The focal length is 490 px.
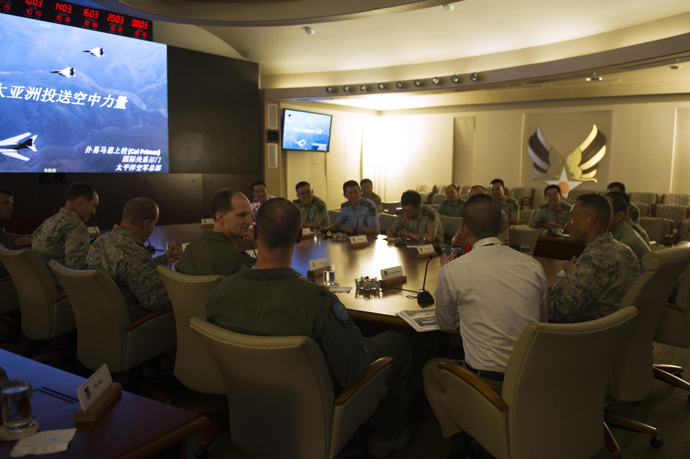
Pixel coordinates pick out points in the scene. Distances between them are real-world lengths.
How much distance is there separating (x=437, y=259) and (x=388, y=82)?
6.61 meters

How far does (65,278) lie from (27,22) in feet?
20.0

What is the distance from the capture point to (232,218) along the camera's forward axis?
3006mm

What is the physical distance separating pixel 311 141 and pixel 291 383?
10460 mm

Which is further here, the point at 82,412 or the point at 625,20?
the point at 625,20

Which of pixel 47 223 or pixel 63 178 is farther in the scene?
pixel 63 178

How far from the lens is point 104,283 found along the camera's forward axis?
2705 millimetres

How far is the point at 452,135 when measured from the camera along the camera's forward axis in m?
13.0

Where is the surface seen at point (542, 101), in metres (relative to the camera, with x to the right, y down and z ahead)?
(4.65, -3.02, 11.62)

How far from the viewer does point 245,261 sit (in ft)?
9.48

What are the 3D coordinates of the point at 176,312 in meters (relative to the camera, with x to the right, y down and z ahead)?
(-0.89, 0.44, 2.60)

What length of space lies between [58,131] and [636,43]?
8863 mm

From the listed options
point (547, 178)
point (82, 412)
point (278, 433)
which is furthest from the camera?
point (547, 178)

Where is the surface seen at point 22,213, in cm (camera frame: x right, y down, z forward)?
(-479, -24, 733)

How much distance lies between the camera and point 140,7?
6230mm

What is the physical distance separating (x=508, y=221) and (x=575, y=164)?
20.0 feet

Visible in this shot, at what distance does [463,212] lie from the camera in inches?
94.2

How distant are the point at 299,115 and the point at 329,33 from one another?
8.21ft

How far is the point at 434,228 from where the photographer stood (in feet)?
17.2

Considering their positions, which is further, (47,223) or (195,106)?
(195,106)

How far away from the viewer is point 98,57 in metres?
7.79

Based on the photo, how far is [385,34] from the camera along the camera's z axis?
9141mm

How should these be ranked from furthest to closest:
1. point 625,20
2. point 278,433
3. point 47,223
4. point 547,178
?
point 547,178 > point 625,20 > point 47,223 > point 278,433
